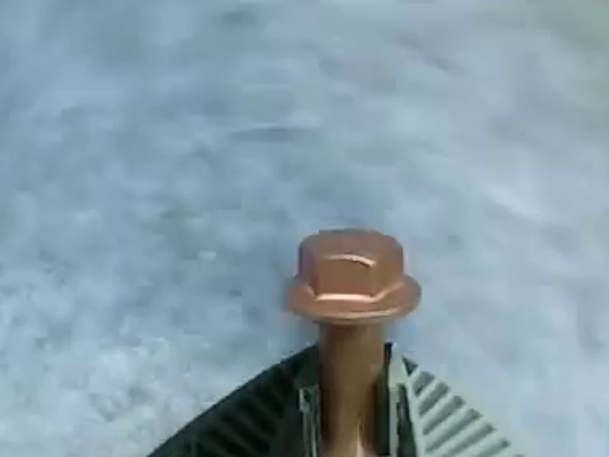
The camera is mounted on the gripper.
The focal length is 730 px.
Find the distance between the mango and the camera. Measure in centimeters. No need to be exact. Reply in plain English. No mango in view, so I can't say.
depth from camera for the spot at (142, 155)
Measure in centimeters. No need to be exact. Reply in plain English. Looks like 12 centimetres.
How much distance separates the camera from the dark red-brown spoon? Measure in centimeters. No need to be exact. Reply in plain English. I'd need a view that shows the dark red-brown spoon, and this one doesn't.
